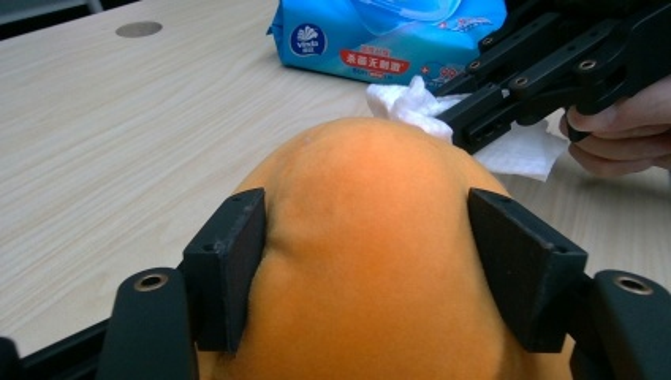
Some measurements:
Point (375, 148) sits 0.092 m from the camera.
The tissue near (420, 103) sits 0.148 m from the camera.
Point (228, 62) sits 0.339 m from the camera.
